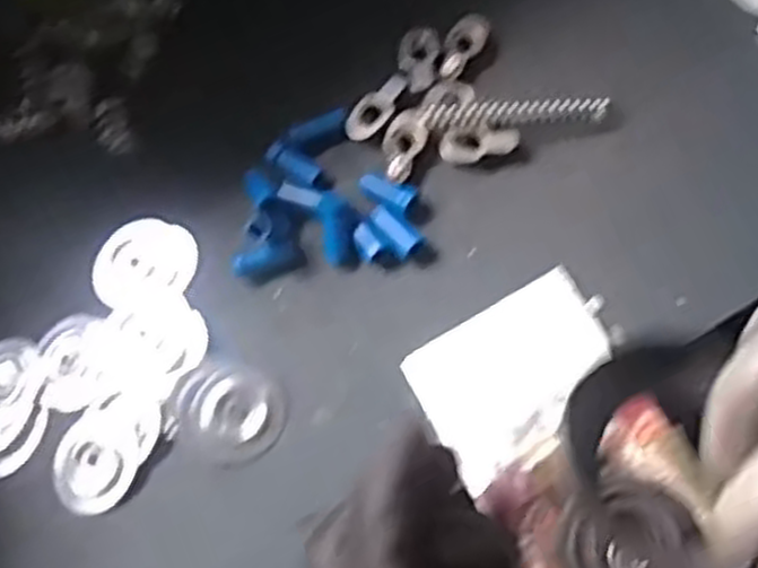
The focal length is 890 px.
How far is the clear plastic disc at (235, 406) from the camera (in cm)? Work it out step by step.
Endpoints: (172, 412), (284, 412)
True size ≈ 4.6 cm
Size in the image = 284 − 172 = 112 px
Distance from the camera = focal length × true size ÷ size in the image = 890 × 4.6 ÷ 112 = 36.6 cm
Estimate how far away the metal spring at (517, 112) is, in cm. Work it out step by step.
Endpoints: (422, 115), (611, 109)
True size ≈ 8.3 cm
Size in the image = √((611 − 422)² + (115 − 109)²) = 189 px
Distance from the camera = focal length × true size ÷ size in the image = 890 × 8.3 ÷ 189 = 39.1 cm
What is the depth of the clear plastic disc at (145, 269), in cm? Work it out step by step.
Endpoints: (93, 263), (199, 263)
True size ≈ 4.6 cm
Size in the image = 199 − 93 = 106 px
Distance from the camera = focal length × true size ÷ size in the image = 890 × 4.6 ÷ 106 = 38.6 cm
